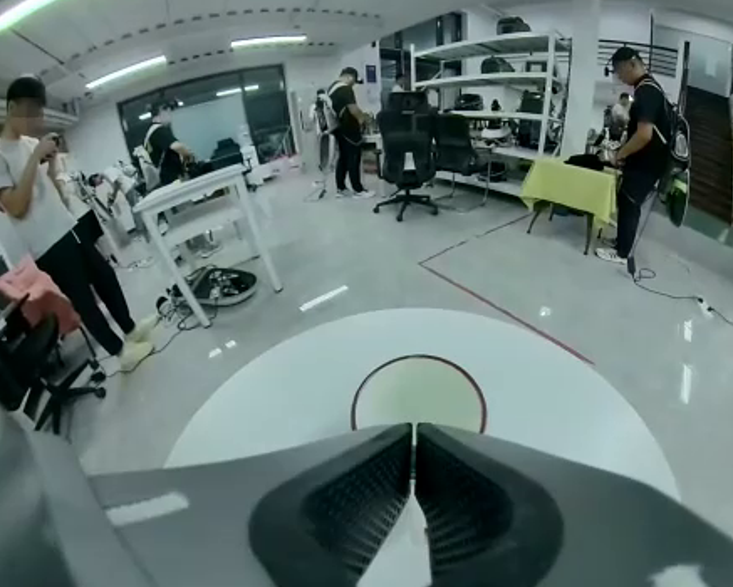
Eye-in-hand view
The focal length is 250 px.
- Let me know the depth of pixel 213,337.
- Approximately 1.45 m.
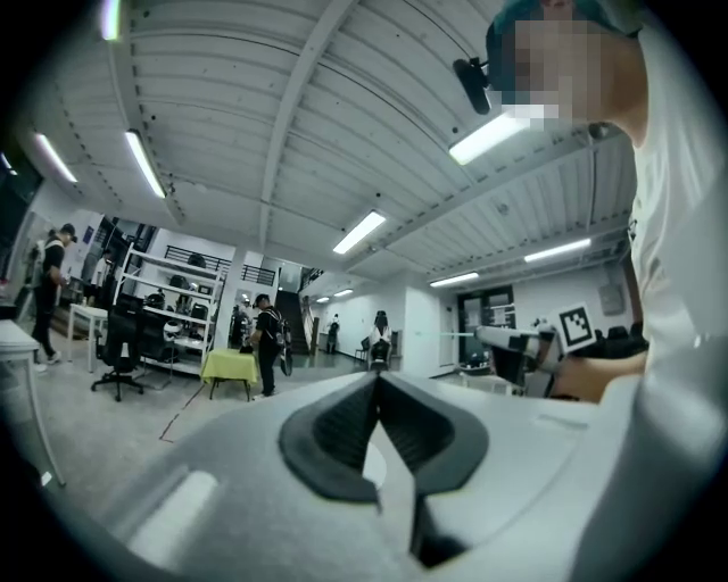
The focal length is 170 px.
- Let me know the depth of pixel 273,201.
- Approximately 2.25 m.
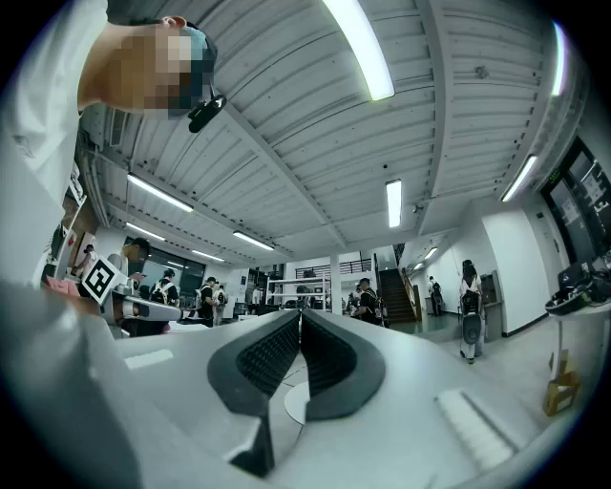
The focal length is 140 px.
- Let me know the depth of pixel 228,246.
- Approximately 4.75 m.
